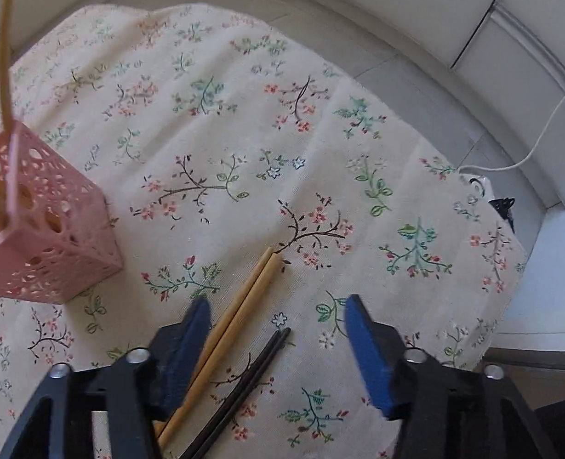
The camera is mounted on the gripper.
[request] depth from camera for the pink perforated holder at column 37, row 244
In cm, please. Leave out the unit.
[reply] 9.0
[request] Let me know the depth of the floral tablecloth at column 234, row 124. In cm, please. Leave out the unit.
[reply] 20.1
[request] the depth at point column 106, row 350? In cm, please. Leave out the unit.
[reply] 15.4
